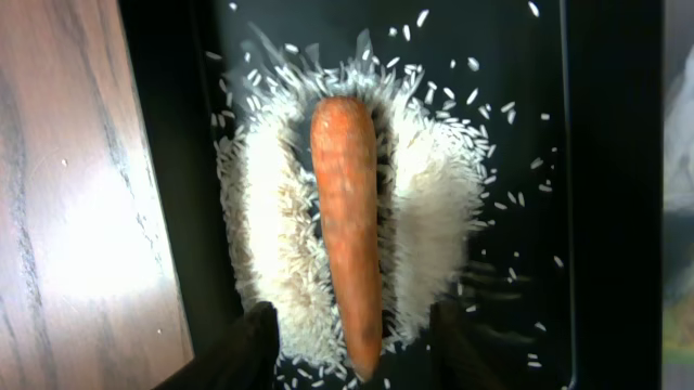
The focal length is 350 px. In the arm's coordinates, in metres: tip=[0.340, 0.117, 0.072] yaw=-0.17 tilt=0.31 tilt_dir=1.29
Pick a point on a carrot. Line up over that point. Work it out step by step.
Carrot: pixel (343, 134)
Going straight down, the gripper lands at: (342, 249)
Error right in the image ≈ -0.001 m
Error up in the image ≈ 0.051 m
Image right, in the arm's axes = (cos(yaw), sin(yaw)) = (cos(-0.17), sin(-0.17)) = (0.986, -0.169)
Image up, in the arm's axes = (-sin(yaw), cos(yaw)) = (0.169, 0.986)
Move = error right × image right + error up × image up = -0.001 × (0.986, -0.169) + 0.051 × (0.169, 0.986) = (0.008, 0.050) m
New position = tip + move = (0.340, 0.117) + (0.008, 0.050) = (0.348, 0.167) m
Distance to move = √(0.008² + 0.050²) = 0.051 m
Lined up already (within 0.02 m)? 0.051 ≥ 0.02, so no
